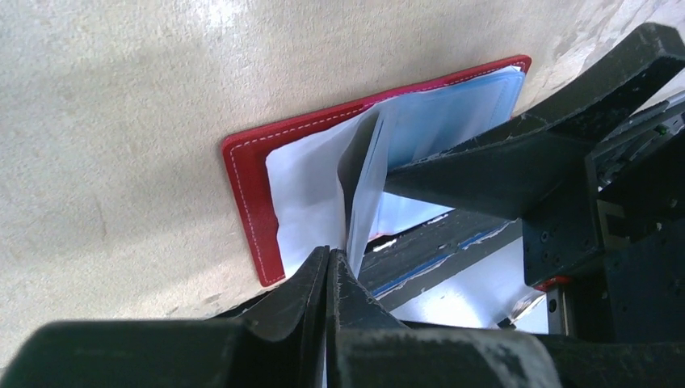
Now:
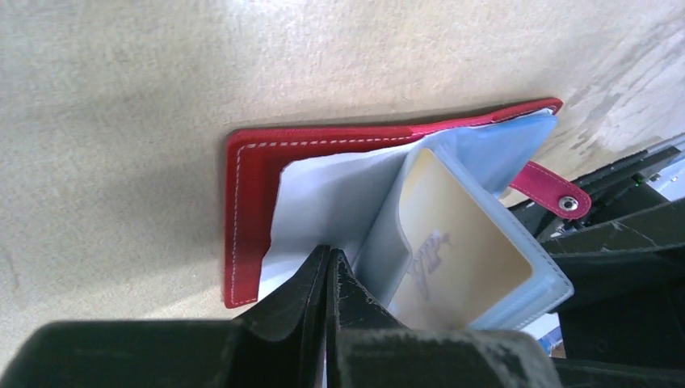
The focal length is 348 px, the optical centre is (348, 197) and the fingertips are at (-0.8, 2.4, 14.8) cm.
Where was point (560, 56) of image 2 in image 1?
[533, 5]
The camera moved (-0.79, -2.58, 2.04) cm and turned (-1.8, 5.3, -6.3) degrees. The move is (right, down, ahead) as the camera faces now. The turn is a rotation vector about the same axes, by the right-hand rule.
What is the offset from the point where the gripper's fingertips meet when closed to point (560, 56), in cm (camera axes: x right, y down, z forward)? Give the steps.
Same point in image 1: (533, 5)
Lens distortion: small
With the camera's turn undone = (533, 5) rotated by (1.8, -5.3, 6.3) degrees = (516, 19)
Shift in x = 516 - 560 = -44 px
Pixels from centre = 516 - 348 = 168 px
Depth = (focal length * move right - pixels from centre * move ahead) / shift = (348 * (-0.79) - 168 * 2.04) / (-44) = (-274.92 - 342.72) / (-44) = -617.64 / (-44) = 14.0 cm
Right of the camera: about 8.7 cm
Down from the camera: about -5.7 cm
From the fingertips = (right, down, depth) - fingertips = (8.7, -5.7, 14.0) - (-0.8, 2.4, 14.8) = (9.5, -8.1, -0.8) cm
Would the fingertips close on that exact spot? no
